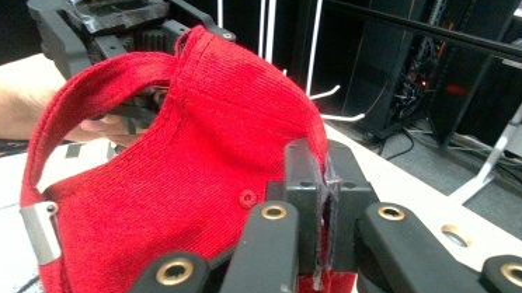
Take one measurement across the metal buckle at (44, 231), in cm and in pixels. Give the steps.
Actual span ~ 1.9 cm
Endpoints: (35, 203), (54, 260)
Apparent span = sqrt((54 - 35)**2 + (260 - 203)**2) = 60 px
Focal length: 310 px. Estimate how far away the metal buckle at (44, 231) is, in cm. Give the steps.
Depth = focal length * actual span / apparent span = 310 * 1.9 / 60 = 9.8 cm
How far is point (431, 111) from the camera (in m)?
2.08
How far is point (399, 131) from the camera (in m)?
2.06
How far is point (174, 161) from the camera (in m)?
0.12
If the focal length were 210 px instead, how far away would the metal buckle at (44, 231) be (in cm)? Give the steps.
Depth = focal length * actual span / apparent span = 210 * 1.9 / 60 = 6.7 cm
